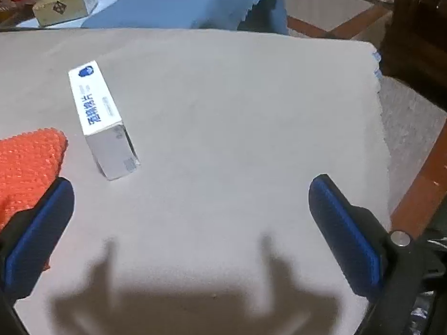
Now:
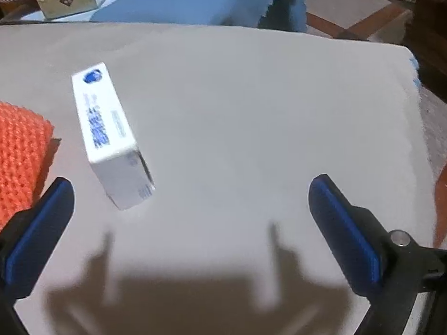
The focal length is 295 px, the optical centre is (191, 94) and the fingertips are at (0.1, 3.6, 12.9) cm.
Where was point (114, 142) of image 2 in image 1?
[104, 119]
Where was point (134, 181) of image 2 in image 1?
[120, 153]
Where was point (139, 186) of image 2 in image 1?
[125, 158]
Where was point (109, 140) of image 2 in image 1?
[100, 118]
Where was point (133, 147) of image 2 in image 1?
[119, 123]
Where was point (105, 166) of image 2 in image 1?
[97, 139]
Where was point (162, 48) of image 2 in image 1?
[147, 50]
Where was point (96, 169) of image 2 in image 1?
[90, 142]
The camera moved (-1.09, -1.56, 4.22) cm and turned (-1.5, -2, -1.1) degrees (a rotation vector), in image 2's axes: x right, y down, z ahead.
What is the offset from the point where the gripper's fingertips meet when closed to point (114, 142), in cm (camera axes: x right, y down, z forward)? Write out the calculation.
In image 1: (104, 119)
Lens distortion: small
With the camera's turn undone = (104, 119) rotated by (1.5, 2, 1.1) degrees = (115, 109)
Disparity in y = 109 - 142 = -33 px
Pixels from centre = 109 - 94 = 15 px
Depth = (focal length * move down - pixels from centre * move ahead) / disparity = (295 * (-1.56) - 15 * 4.22) / (-33) = (-460.2 - 63.3) / (-33) = -523.5 / (-33) = 15.9 cm
Right of the camera ~ -4.3 cm
Down from the camera ~ 2.6 cm
From the fingertips = (right, down, depth) - fingertips = (-4.3, 2.6, 15.9) - (0.1, 3.6, 12.9) = (-4.4, -1.0, 3.0) cm
Would the fingertips close on that exact spot? no
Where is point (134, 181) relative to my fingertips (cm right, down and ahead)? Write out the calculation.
In image 1: (120, 153)
Lens distortion: small
With the camera's turn undone = (120, 153) rotated by (1.5, 2, 1.1) degrees = (130, 143)
Disparity in y = 143 - 181 = -38 px
Pixels from centre = 143 - 94 = 49 px
Depth = (focal length * move down - pixels from centre * move ahead) / disparity = (295 * (-1.56) - 49 * 4.22) / (-38) = (-460.2 - 206.78) / (-38) = -666.98 / (-38) = 17.6 cm
Right of the camera ~ -3.6 cm
Down from the camera ~ 5.4 cm
From the fingertips = (right, down, depth) - fingertips = (-3.6, 5.4, 17.6) - (0.1, 3.6, 12.9) = (-3.7, 1.8, 4.7) cm
Would the fingertips close on that exact spot? no
